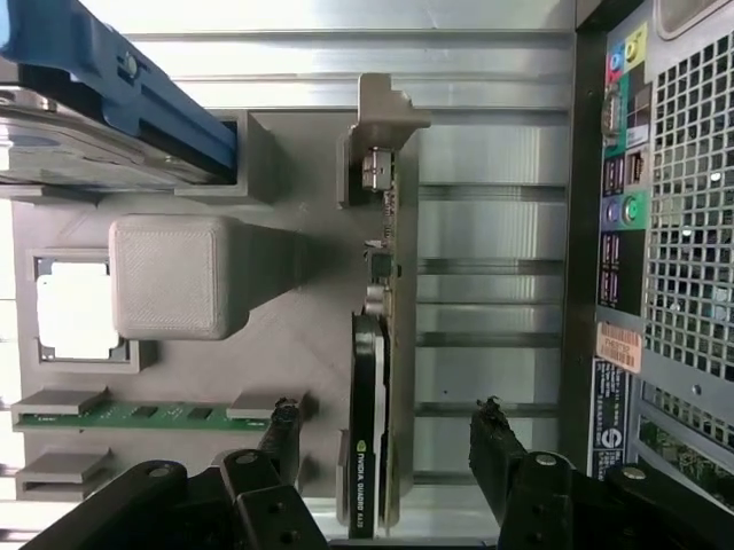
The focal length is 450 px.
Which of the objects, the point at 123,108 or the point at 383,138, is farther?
the point at 383,138

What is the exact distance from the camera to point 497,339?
247mm

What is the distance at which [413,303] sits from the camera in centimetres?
24.2

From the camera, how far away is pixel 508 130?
0.778ft

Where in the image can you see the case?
[678,229]

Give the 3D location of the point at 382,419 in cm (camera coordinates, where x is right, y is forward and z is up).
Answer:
(0.6, 16.8, -5.2)

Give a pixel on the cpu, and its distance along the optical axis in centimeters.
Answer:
(75, 311), 22.8 centimeters

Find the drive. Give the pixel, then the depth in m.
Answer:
[103, 103], 0.107 m

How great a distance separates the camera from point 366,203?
0.766ft

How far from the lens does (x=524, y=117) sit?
0.236 meters

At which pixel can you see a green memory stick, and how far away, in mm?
[138,413], 233 mm

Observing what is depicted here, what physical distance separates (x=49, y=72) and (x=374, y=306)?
118 mm

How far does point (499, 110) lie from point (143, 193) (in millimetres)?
191

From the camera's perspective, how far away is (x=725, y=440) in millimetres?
146

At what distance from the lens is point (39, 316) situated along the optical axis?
228 mm

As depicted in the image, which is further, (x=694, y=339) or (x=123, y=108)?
(x=694, y=339)

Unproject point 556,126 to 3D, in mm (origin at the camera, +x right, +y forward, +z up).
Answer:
(100, 236, 81)

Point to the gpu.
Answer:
(369, 378)

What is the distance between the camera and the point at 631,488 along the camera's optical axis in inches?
3.52

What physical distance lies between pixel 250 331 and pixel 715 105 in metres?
0.220

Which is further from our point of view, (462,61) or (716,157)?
(462,61)

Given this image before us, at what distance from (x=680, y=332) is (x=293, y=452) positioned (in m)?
0.145

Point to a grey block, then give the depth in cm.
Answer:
[173, 275], 9.9 cm
